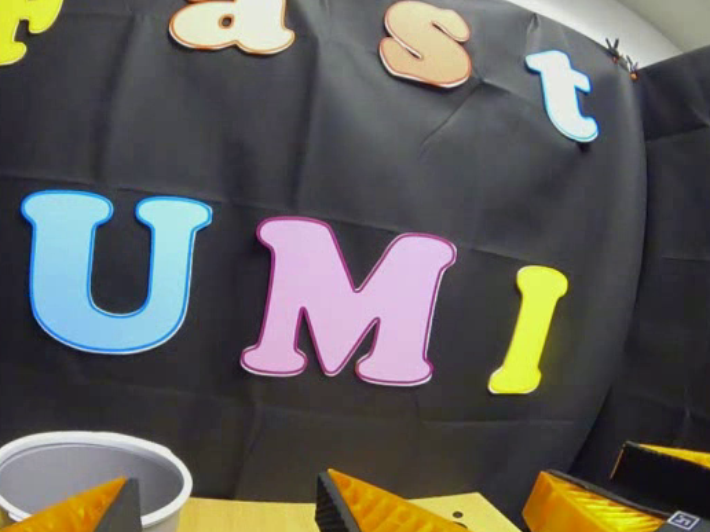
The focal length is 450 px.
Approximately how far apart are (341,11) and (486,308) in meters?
0.56

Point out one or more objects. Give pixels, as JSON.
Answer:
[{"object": "bin", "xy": [90, 479]}]

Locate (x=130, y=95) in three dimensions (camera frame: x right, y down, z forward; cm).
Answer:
(-28.4, -27.2, 49.9)

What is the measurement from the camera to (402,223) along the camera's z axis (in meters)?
0.62

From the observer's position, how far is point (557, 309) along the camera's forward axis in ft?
2.29

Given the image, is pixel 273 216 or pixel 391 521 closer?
pixel 391 521

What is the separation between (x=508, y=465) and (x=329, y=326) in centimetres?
46.5

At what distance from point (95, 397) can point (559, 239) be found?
768mm

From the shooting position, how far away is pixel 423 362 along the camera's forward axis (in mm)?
636

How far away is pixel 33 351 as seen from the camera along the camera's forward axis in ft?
1.56

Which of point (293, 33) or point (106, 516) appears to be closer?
point (106, 516)

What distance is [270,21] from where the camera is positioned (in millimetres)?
539

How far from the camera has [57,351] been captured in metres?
0.48

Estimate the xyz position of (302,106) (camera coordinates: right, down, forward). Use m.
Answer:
(-0.059, -0.246, 0.563)

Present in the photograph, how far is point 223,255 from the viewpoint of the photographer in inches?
21.56

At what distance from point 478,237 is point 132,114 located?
1.740 feet

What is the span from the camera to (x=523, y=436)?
2.304 ft
